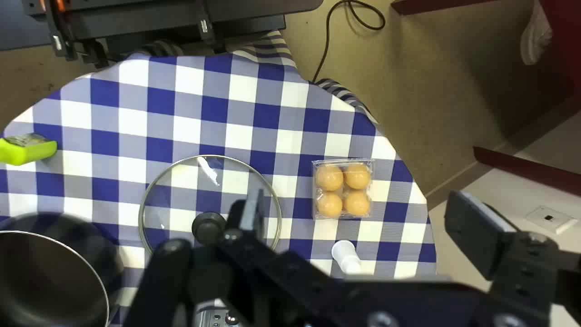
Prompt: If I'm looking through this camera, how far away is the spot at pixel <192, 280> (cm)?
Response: 9.6 cm

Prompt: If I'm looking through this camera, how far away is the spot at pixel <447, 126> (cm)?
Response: 141.4 cm

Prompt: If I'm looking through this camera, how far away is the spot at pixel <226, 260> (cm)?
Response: 10.8 cm

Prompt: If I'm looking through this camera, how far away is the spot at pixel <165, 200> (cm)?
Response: 58.3 cm

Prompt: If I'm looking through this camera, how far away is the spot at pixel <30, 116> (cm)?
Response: 53.8 cm

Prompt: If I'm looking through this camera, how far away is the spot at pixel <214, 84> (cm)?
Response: 54.7 cm

